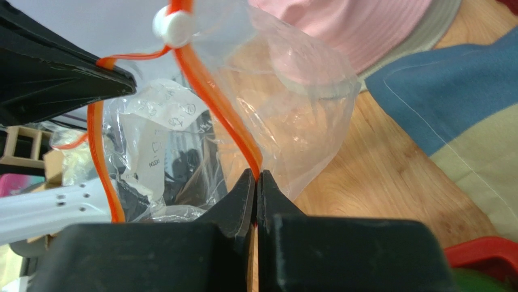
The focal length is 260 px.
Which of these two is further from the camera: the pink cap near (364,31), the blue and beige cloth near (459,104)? the pink cap
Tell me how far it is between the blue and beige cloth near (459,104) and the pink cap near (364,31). 14.0 cm
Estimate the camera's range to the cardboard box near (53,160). 107.0 cm
